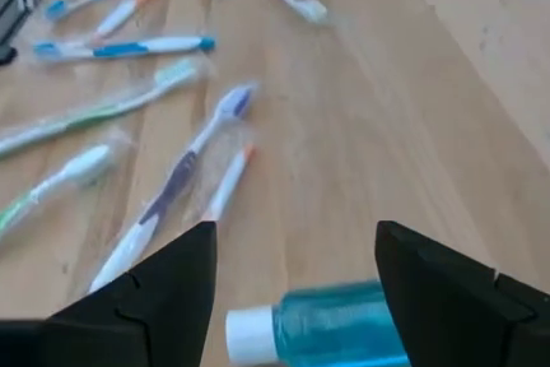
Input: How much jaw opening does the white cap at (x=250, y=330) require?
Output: 1.9 centimeters
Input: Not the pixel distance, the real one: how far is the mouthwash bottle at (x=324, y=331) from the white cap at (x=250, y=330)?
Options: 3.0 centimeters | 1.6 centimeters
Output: 3.0 centimeters
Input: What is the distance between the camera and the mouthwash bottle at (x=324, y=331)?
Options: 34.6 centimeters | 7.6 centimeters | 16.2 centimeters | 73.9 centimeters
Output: 16.2 centimeters
